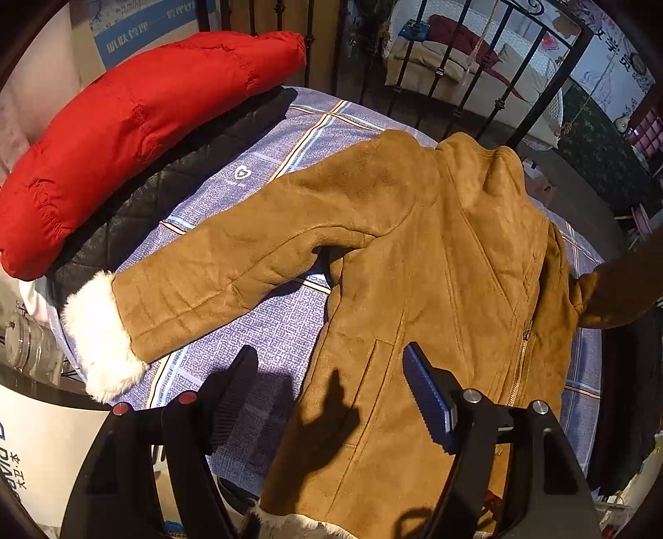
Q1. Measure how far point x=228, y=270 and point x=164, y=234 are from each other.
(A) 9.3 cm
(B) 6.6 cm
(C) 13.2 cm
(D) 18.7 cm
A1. C

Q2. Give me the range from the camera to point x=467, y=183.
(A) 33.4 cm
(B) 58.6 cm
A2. A

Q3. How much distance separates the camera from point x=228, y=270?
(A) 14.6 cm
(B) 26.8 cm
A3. B

